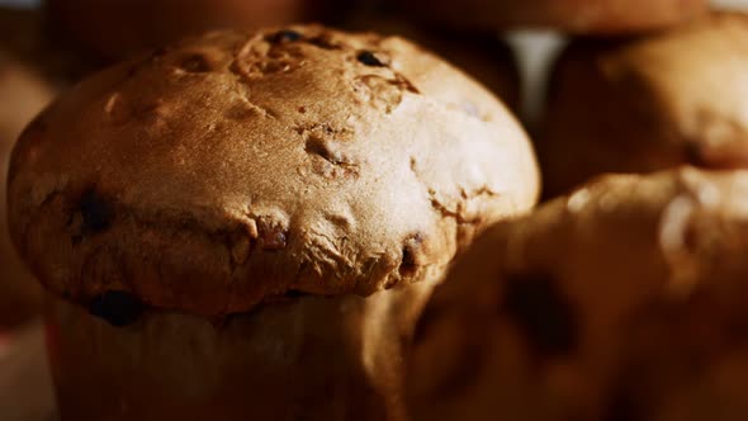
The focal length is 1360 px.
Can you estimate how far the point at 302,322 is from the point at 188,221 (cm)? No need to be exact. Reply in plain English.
The distance is about 4 cm.
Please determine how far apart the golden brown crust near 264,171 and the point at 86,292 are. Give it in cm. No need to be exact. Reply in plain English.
The distance is about 6 cm.
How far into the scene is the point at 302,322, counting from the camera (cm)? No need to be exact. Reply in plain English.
38 cm.
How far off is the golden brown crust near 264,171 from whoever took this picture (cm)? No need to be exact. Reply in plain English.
37 cm or so.
